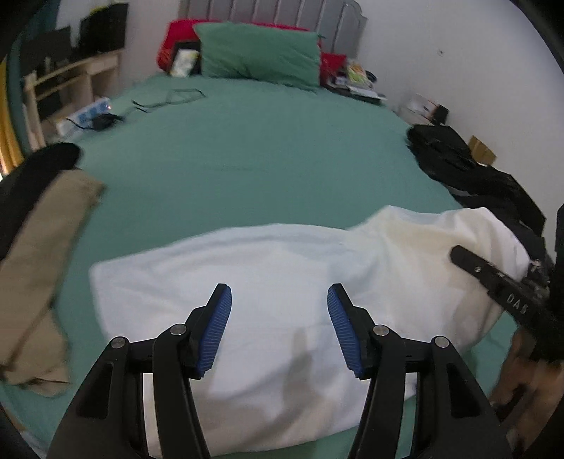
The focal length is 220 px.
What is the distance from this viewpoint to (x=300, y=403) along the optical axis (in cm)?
13.1

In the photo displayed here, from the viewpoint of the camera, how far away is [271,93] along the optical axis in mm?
732

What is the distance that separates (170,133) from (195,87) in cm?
48.7

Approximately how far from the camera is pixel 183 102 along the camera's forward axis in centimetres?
53.9

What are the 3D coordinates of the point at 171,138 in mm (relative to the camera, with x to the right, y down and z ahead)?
(-218, -184, 371)

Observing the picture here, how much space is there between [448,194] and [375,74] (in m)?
1.65

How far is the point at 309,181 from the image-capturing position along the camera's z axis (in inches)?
13.41

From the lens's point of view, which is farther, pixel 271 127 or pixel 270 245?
pixel 271 127

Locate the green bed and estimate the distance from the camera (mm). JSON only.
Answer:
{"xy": [247, 159], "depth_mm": 355}

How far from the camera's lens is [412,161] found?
1.766 feet

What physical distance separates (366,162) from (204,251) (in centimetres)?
38.8

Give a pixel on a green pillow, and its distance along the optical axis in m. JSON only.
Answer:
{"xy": [261, 53], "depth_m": 0.782}

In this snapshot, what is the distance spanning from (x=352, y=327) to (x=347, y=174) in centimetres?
35.4

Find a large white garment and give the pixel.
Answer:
(282, 275)

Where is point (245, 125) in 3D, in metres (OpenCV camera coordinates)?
(-0.079, -0.240, 0.455)

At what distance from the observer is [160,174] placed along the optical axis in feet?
0.96

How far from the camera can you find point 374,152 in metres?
0.50

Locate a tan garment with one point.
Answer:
(46, 254)

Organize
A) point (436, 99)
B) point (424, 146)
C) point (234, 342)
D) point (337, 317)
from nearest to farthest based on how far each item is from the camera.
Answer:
point (337, 317) → point (234, 342) → point (424, 146) → point (436, 99)

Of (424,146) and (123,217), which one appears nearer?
(123,217)

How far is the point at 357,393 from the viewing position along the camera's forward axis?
5.43 inches
